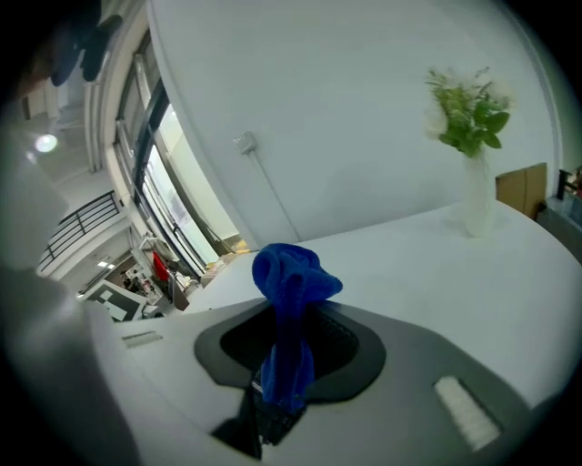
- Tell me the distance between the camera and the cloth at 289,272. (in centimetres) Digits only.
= 9
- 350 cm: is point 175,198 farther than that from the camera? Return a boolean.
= False
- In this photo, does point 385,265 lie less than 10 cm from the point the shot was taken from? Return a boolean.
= False
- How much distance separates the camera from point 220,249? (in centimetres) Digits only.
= 159
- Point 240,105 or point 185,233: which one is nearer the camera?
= point 240,105
